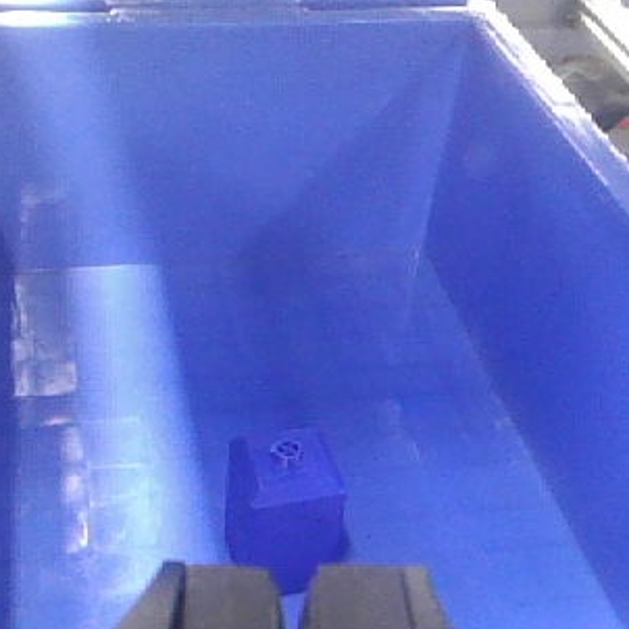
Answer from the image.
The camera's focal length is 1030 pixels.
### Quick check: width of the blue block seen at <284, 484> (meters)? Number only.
0.057

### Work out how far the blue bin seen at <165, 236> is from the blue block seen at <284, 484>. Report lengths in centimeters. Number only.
28.2

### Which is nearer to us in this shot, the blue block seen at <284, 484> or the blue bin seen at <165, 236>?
blue block

